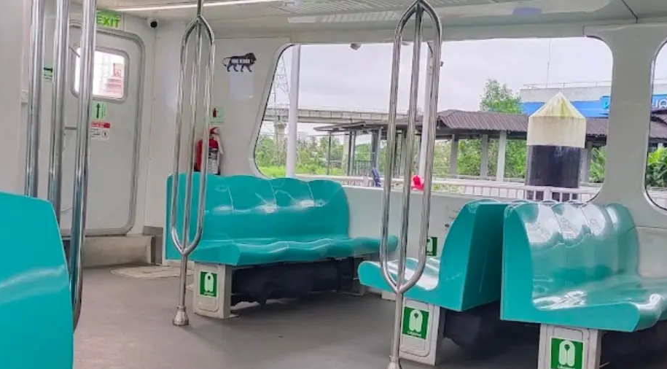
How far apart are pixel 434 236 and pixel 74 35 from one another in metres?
3.48

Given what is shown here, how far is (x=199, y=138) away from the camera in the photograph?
7.21 m

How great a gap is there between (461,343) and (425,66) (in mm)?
2693

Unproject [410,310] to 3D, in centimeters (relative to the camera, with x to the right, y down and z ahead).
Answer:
(43, 70, 432)

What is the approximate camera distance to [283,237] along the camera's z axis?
5.90 m

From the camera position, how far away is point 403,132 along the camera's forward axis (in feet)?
22.3

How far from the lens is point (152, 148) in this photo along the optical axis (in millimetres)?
7355

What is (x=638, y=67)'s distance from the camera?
5490 mm

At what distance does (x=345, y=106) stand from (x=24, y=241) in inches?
227

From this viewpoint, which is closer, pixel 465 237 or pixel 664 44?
pixel 465 237

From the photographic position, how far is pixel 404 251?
12.4 ft

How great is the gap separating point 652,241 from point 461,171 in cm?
170

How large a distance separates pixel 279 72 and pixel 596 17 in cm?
277

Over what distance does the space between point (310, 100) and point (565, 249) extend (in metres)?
3.37

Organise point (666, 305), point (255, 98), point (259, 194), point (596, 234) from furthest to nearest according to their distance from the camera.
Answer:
1. point (255, 98)
2. point (259, 194)
3. point (596, 234)
4. point (666, 305)

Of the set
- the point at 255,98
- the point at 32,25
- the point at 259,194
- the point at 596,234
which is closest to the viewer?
the point at 32,25

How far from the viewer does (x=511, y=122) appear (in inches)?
257

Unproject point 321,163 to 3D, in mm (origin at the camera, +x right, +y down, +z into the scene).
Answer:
(-110, -191, 7217)

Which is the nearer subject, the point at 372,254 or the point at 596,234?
the point at 596,234

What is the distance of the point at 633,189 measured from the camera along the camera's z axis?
5.47 m

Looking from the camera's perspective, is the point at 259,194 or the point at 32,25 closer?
the point at 32,25

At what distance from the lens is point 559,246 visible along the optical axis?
4192 mm

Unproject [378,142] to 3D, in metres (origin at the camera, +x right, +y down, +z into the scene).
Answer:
(0.43, -0.40, 7.48)
